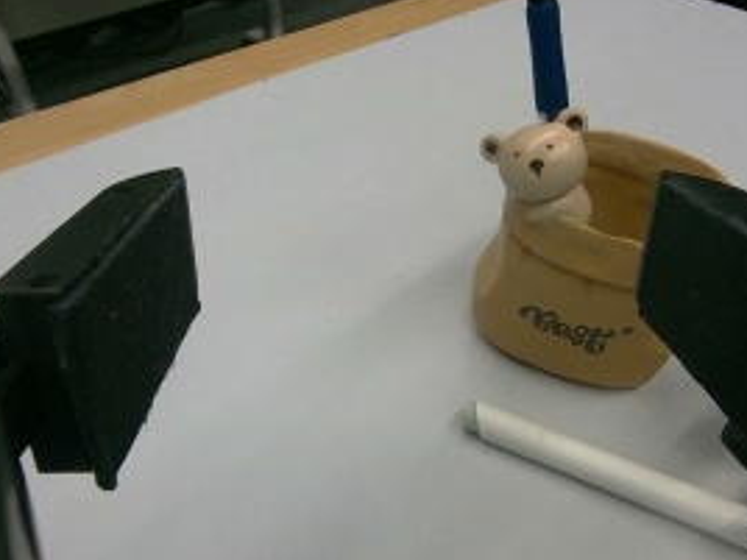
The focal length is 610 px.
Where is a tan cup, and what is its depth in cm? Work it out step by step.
Position in the image: (558, 319)
Edges: (553, 371), (627, 137)
Size in the image = √((627 − 553)² + (371 − 137)²) = 245 px
Actual size ≈ 9.6 cm
Depth = focal length × actual size / size in the image = 610 × 9.6 / 245 = 23.9 cm
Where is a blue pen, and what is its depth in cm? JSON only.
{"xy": [550, 87], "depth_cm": 21.9}
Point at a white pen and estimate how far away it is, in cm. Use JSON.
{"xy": [678, 500], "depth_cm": 20.1}
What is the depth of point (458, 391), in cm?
24.1
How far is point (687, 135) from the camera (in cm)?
38.1
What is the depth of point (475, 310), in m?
0.255
